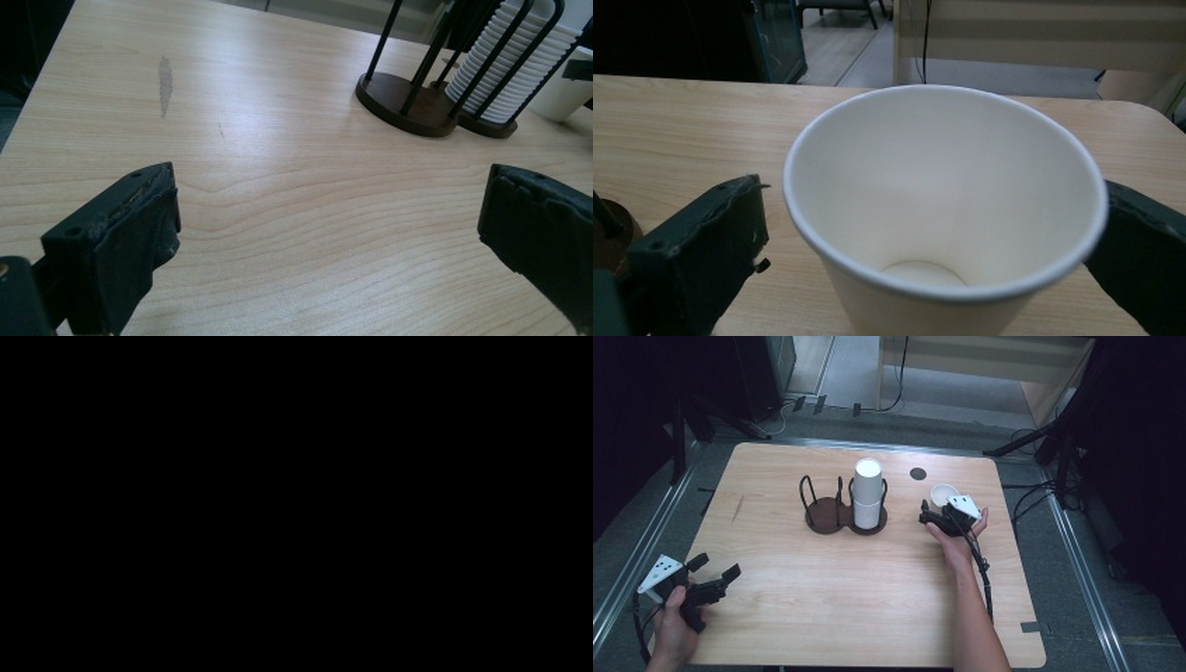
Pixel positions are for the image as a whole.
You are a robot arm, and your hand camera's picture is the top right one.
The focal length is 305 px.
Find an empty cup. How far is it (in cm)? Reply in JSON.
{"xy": [943, 210], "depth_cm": 12.7}
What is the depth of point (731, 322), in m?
0.131
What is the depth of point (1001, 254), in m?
0.109
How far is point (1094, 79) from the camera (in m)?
2.015
